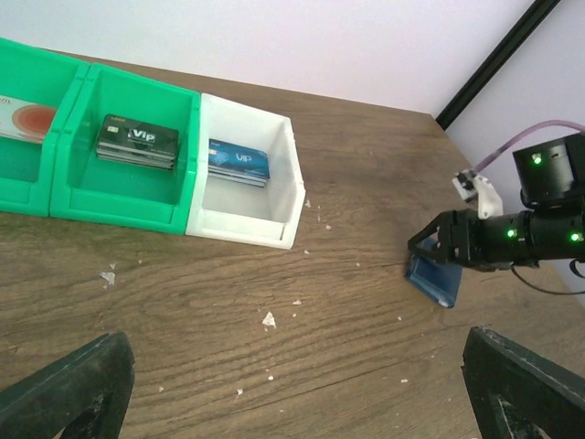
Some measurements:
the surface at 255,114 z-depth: 0.47 m
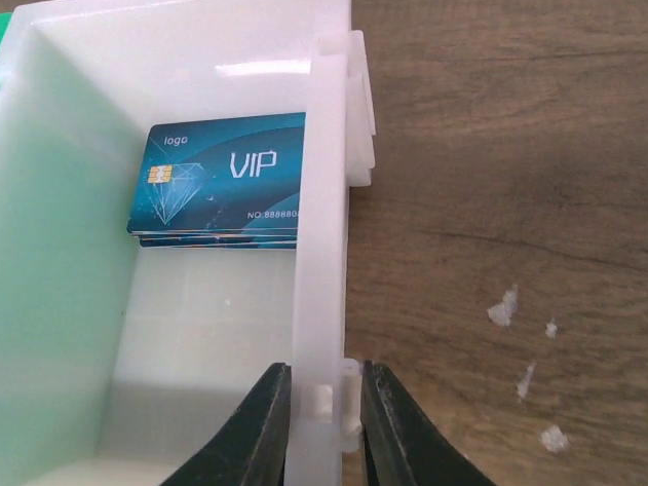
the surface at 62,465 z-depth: 0.14 m
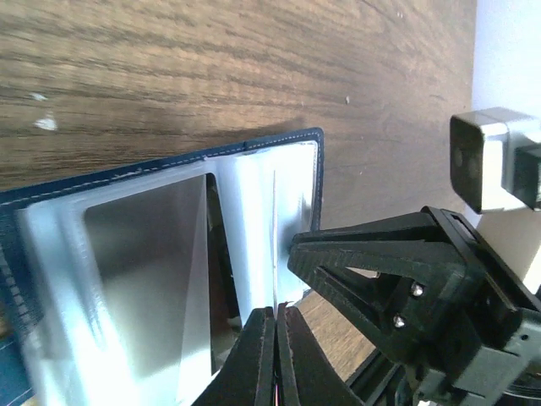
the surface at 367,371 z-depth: 0.31 m
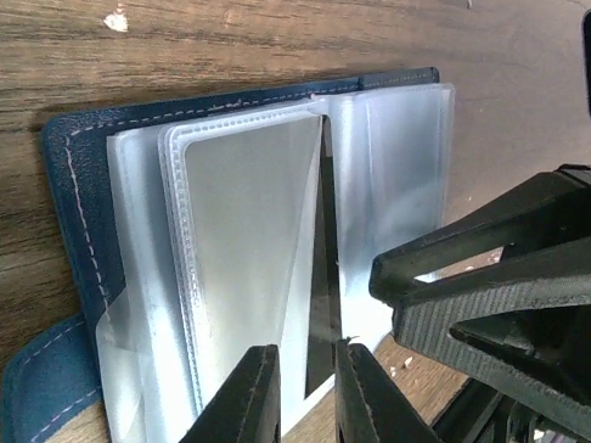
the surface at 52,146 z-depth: 0.09 m
